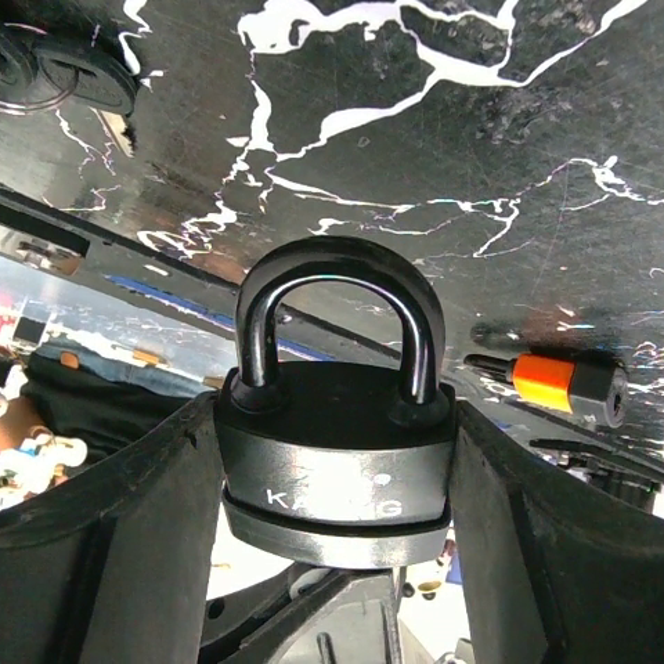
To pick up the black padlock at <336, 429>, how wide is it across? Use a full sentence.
The true width of the black padlock at <336, 429> is 5.3 cm.
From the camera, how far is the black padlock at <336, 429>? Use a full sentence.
From the lens, the black padlock at <336, 429> is about 12.8 cm away.
